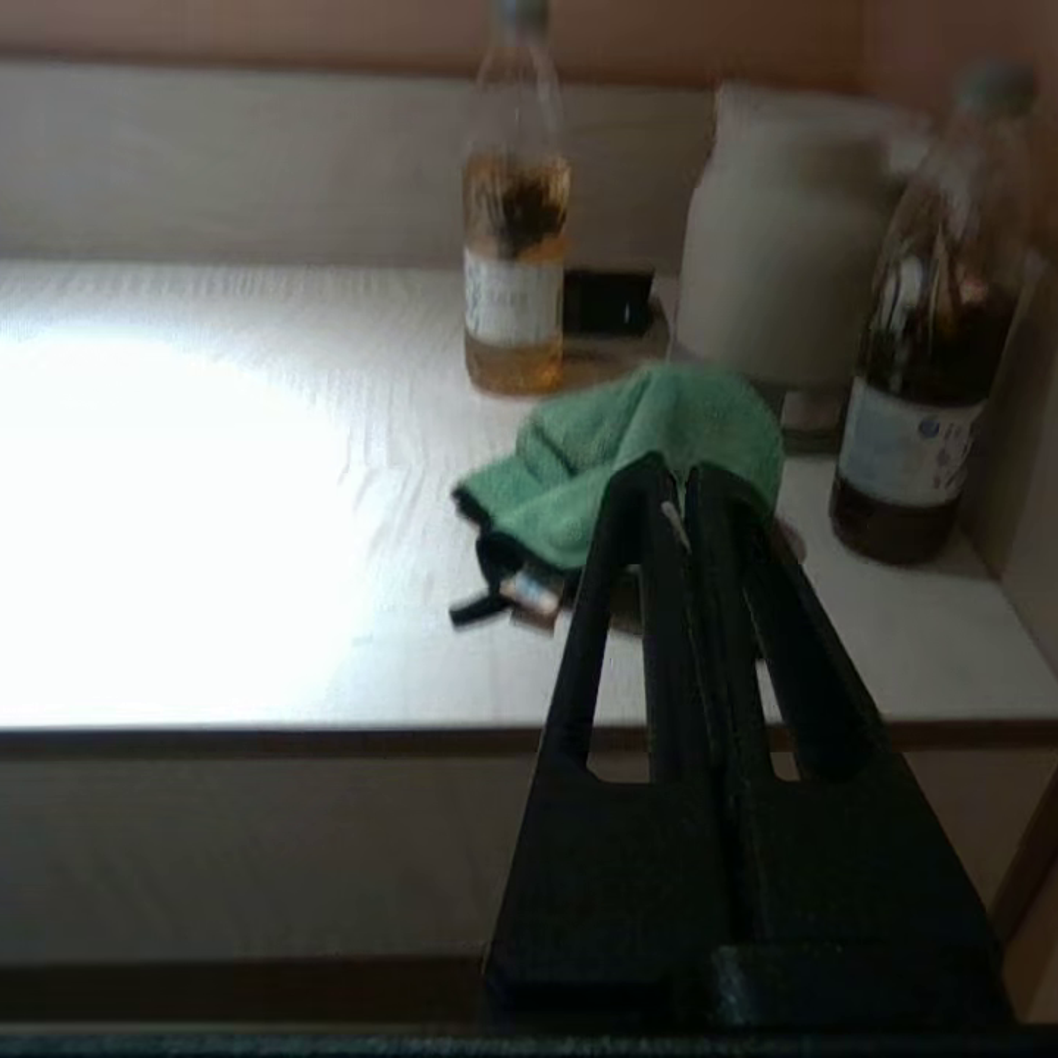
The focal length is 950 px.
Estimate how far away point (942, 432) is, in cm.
43.4
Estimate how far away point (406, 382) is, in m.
0.62
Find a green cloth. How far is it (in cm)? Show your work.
Position in the image: (685, 413)
Opposite edges: (471, 515), (773, 416)
Size in the image = sqrt((773 - 471)^2 + (515 - 416)^2) = 318 px
Actual size: about 16.1 cm
Distance from the camera = focal length * actual size / size in the image = 950 * 16.1 / 318 = 48.1 cm
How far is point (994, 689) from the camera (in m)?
0.42
